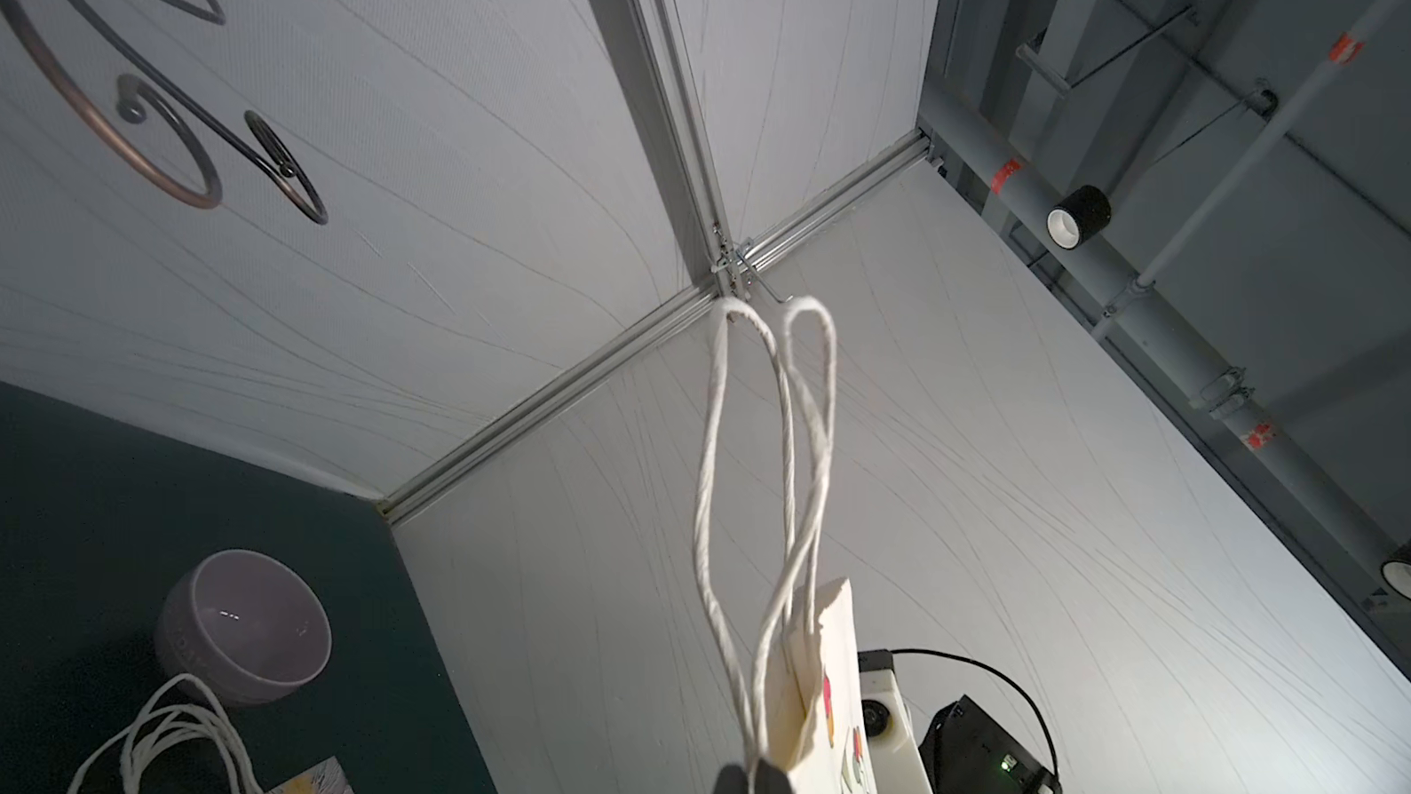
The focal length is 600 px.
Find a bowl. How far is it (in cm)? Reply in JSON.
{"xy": [240, 629], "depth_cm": 47.6}
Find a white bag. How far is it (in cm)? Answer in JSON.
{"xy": [779, 707], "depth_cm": 11.8}
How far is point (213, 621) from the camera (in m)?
0.46
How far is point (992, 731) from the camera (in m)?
0.37
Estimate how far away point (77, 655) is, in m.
0.39
